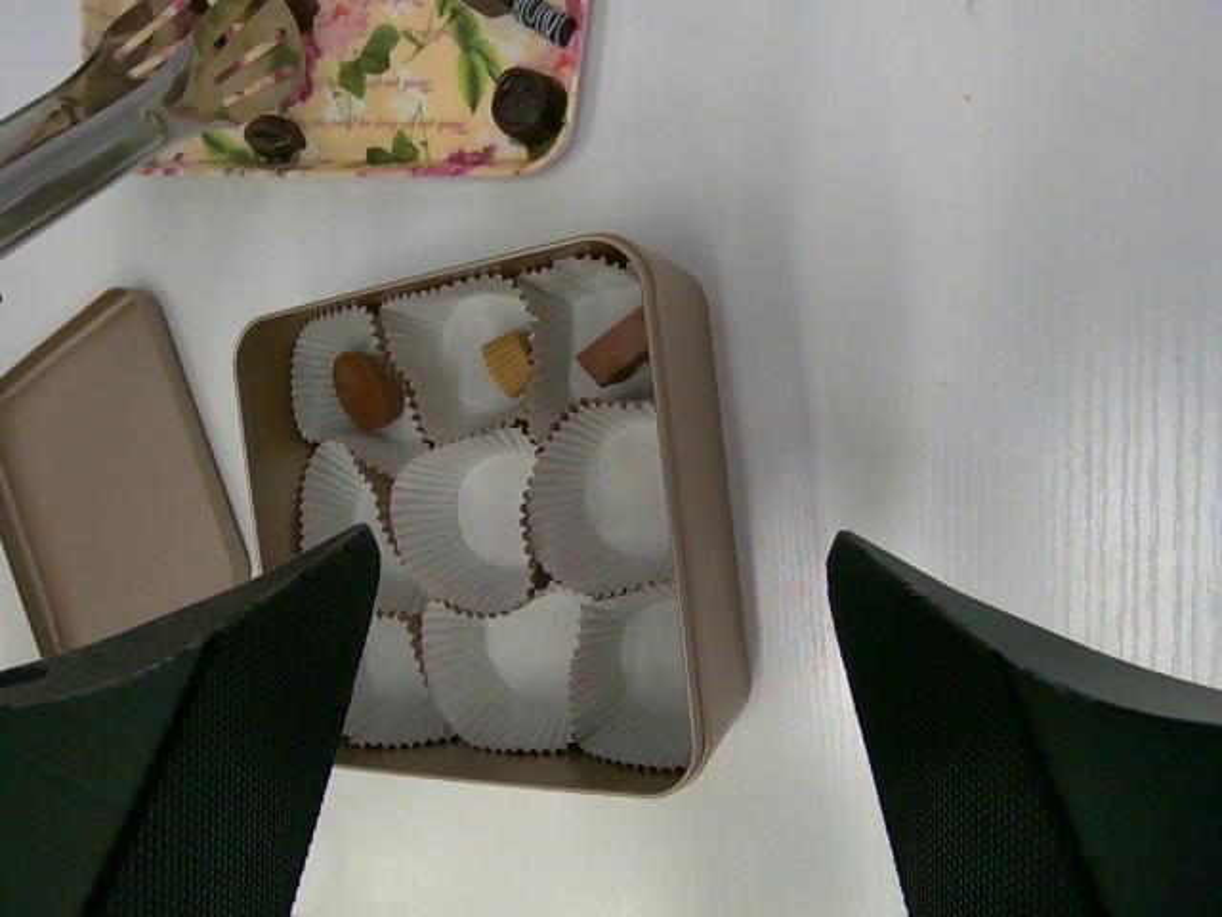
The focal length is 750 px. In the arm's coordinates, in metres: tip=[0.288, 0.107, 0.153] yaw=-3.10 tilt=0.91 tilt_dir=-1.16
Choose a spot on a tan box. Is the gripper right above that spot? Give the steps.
Tan box: at (676, 306)
Where the gripper would land: (767, 492)
Gap right in the picture: about -0.022 m
Gap up in the picture: about 0.063 m
Picture right, in the arm's axes = (cos(yaw), sin(yaw)) = (cos(-3.10), sin(-3.10)) = (-0.999, -0.042)
Picture up, in the arm's axes = (-sin(yaw), cos(yaw)) = (0.042, -0.999)
Move = gap right * picture right + gap up * picture up = -0.022 * (-0.999, -0.042) + 0.063 * (0.042, -0.999) = (0.025, -0.062) m
New position = tip + move = (0.288, 0.107) + (0.025, -0.062) = (0.313, 0.045) m
Length of the move = sqrt(0.025^2 + (-0.062)^2) = 0.067 m
Lined up (within 0.02 m)? 0.067 >= 0.02, so no
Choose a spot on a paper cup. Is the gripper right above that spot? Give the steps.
Paper cup: at (596, 497)
Where the gripper would land: (767, 492)
Gap right in the picture: about -0.068 m
Gap up in the picture: about -0.005 m
Picture right, in the arm's axes = (cos(yaw), sin(yaw)) = (cos(-3.10), sin(-3.10)) = (-0.999, -0.042)
Picture up, in the arm's axes = (-sin(yaw), cos(yaw)) = (0.042, -0.999)
Move = gap right * picture right + gap up * picture up = -0.068 * (-0.999, -0.042) + (-0.005) * (0.042, -0.999) = (0.068, 0.008) m
New position = tip + move = (0.288, 0.107) + (0.068, 0.008) = (0.356, 0.115) m
Length of the move = sqrt(0.068^2 + 0.008^2) = 0.068 m
Lined up (within 0.02 m)? 0.068 >= 0.02, so no
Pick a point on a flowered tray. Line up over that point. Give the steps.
Flowered tray: at (392, 100)
Where the gripper would land: (767, 492)
Gap right in the picture: about -0.165 m
Gap up in the picture: about 0.166 m
Picture right, in the arm's axes = (cos(yaw), sin(yaw)) = (cos(-3.10), sin(-3.10)) = (-0.999, -0.042)
Picture up, in the arm's axes = (-sin(yaw), cos(yaw)) = (0.042, -0.999)
Move = gap right * picture right + gap up * picture up = -0.165 * (-0.999, -0.042) + 0.166 * (0.042, -0.999) = (0.172, -0.159) m
New position = tip + move = (0.288, 0.107) + (0.172, -0.159) = (0.460, -0.052) m
Length of the move = sqrt(0.172^2 + (-0.159)^2) = 0.234 m
Lined up before the move (within 0.02 m)? 0.234 >= 0.02, so no
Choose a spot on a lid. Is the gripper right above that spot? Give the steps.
Lid: at (121, 535)
Where the gripper would land: (767, 492)
Gap right in the picture: about -0.375 m
Gap up in the picture: about -0.042 m
Picture right, in the arm's axes = (cos(yaw), sin(yaw)) = (cos(-3.10), sin(-3.10)) = (-0.999, -0.042)
Picture up, in the arm's axes = (-sin(yaw), cos(yaw)) = (0.042, -0.999)
Move = gap right * picture right + gap up * picture up = -0.375 * (-0.999, -0.042) + (-0.042) * (0.042, -0.999) = (0.373, 0.058) m
New position = tip + move = (0.288, 0.107) + (0.373, 0.058) = (0.661, 0.165) m
Length of the move = sqrt(0.373^2 + 0.058^2) = 0.377 m
Lined up (within 0.02 m)? 0.377 >= 0.02, so no
